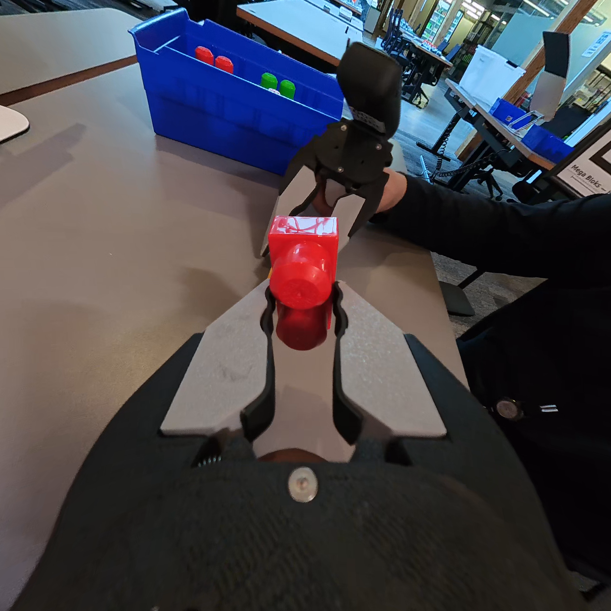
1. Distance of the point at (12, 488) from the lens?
~5.3 inches.
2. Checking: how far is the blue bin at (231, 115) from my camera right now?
~13.2 inches.
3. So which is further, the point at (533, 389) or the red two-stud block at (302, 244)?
The point at (533, 389).
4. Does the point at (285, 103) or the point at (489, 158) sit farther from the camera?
The point at (489, 158).
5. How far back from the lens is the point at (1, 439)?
~5.6 inches.
